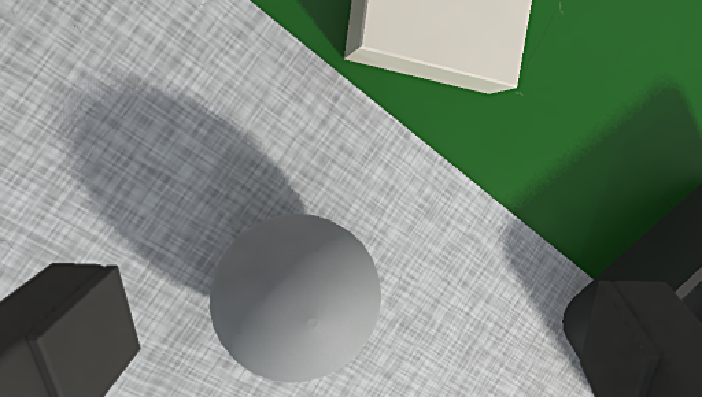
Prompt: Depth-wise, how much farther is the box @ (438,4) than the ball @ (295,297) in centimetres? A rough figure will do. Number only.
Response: 4

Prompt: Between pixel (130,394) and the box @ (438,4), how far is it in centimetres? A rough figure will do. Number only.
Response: 18

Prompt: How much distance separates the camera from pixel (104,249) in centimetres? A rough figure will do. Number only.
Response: 18

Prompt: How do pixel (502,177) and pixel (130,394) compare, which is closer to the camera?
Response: pixel (130,394)

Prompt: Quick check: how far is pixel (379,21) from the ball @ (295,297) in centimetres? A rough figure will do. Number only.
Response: 10

